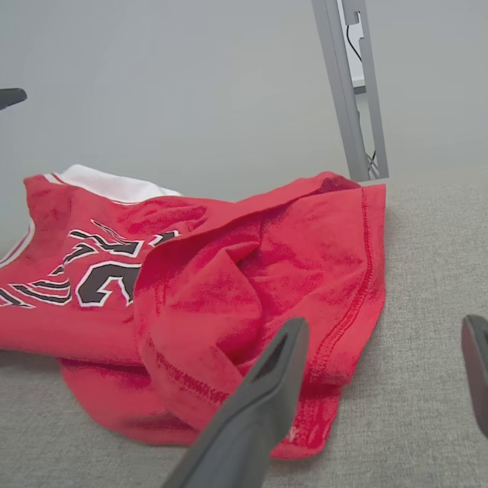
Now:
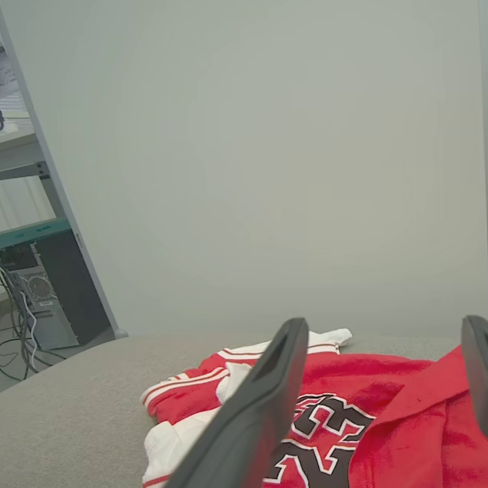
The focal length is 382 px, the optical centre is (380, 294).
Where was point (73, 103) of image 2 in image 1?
out of view
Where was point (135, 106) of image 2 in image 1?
out of view
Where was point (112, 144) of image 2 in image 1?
out of view
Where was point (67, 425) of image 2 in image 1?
out of view
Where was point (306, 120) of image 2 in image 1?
out of view
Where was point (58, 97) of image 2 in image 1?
out of view
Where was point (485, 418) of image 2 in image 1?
on the gripper
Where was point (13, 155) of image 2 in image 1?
out of view
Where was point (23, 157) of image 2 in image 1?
out of view
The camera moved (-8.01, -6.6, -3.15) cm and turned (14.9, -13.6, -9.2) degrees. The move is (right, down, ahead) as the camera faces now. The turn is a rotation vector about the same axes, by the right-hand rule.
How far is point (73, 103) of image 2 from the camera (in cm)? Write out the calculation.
In image 1: out of view, so can't triangulate
Depth by eye ≈ 78.9 cm
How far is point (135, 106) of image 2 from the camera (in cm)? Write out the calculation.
In image 1: out of view, so can't triangulate
Depth by eye ≈ 75.6 cm
